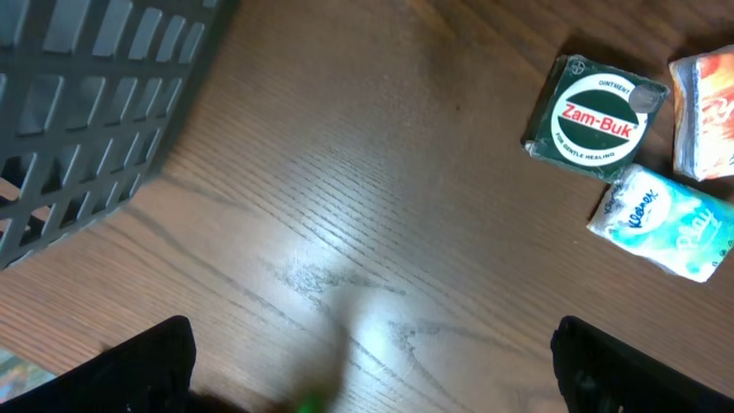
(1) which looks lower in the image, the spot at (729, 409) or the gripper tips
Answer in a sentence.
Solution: The spot at (729, 409) is lower in the image.
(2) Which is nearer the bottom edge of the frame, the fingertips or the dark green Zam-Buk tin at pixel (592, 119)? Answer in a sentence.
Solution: The fingertips are closer to the bottom edge than the dark green Zam-Buk tin at pixel (592, 119).
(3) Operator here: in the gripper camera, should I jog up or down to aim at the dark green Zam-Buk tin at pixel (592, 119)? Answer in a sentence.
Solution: Nudge it up.
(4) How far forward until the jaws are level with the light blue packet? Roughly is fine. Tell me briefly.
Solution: Around 133 mm forward.
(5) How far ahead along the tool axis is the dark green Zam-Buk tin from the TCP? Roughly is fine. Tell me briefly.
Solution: Roughly 158 mm ahead of the tips.
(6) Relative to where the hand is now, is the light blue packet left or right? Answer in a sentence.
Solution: The answer is right.
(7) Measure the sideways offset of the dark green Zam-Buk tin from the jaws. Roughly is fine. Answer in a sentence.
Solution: It comes to 138 mm right.
